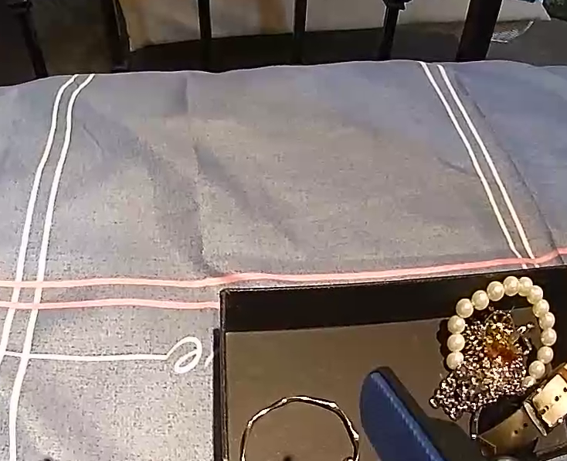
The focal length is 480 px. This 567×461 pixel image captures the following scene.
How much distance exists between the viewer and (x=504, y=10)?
3.140ft

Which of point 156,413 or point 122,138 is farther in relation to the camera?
point 122,138

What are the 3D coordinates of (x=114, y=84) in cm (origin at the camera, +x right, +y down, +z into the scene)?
(-13.0, -11.7, 34.6)

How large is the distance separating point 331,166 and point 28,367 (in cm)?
21.9

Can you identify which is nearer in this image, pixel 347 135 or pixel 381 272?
pixel 381 272

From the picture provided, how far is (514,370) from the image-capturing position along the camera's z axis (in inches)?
8.81

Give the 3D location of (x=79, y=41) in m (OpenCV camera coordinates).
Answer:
(-0.620, -0.612, 1.321)

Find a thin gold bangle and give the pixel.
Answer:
[300, 447]

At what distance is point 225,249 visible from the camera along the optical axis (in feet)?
0.86

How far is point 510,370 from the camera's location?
0.728 feet

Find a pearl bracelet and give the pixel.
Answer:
(509, 292)

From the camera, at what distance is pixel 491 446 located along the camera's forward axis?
193mm

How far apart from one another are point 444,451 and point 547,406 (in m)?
0.13

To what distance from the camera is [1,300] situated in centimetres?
22.4

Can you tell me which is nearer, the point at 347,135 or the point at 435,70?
the point at 347,135

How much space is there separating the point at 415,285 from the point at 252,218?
0.10 m

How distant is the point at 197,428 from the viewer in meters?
0.20

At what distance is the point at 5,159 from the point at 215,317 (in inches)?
7.43

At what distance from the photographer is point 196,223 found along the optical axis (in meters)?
0.27

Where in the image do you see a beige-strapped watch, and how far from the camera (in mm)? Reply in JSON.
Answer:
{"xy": [551, 397], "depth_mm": 171}

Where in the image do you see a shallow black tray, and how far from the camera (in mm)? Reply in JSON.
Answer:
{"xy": [327, 312], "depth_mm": 230}
